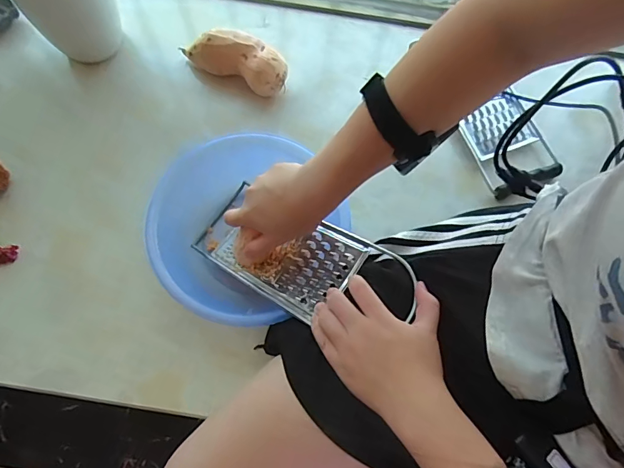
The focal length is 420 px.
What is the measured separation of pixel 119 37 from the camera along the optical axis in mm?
613

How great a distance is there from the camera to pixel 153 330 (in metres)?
0.503

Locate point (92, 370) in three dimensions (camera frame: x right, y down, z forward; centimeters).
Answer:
(-25.7, 15.9, 48.8)

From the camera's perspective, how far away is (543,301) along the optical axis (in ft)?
1.062

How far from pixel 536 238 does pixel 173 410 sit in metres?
0.417

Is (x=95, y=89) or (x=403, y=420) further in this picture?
(x=95, y=89)

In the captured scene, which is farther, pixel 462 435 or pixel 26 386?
pixel 26 386

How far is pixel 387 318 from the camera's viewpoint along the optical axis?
36.9 cm

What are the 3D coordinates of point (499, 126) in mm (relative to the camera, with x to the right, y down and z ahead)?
(272, -156, 604)

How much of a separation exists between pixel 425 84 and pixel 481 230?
167 millimetres

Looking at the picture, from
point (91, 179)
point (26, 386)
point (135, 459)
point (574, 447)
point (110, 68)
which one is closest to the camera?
point (574, 447)

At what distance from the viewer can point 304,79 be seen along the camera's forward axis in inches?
24.99

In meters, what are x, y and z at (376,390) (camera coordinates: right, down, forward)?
(0.052, 0.128, 0.342)

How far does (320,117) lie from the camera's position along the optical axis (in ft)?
2.039

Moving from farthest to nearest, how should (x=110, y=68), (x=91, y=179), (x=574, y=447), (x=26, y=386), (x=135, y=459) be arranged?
(x=135, y=459) → (x=110, y=68) → (x=91, y=179) → (x=26, y=386) → (x=574, y=447)

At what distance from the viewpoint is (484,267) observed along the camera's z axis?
375mm

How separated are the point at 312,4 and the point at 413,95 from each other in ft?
1.496

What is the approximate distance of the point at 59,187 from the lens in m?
0.555

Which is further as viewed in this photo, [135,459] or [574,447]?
[135,459]

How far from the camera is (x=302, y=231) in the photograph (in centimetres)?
41.8

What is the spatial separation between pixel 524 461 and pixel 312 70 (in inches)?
22.00

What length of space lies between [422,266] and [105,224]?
39.6 cm

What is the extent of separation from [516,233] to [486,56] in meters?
0.152
